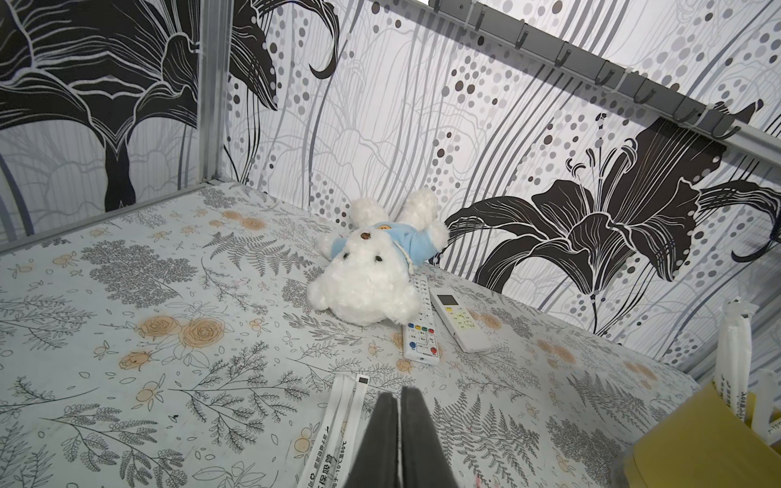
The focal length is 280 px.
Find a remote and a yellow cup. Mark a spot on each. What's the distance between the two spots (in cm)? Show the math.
Remote: pixel (473, 339), depth ≈ 42.1 cm
Yellow cup: pixel (701, 448), depth ≈ 25.0 cm
Offset in the image plane ≈ 16.4 cm
Depth offset = 42.1 − 25.0 = 17.1 cm
Distance = √(offset in the image plane² + depth offset²) = √(16.4² + 17.1²) = 23.7 cm
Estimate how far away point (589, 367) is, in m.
0.502
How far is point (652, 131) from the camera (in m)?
0.491
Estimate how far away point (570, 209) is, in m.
0.566
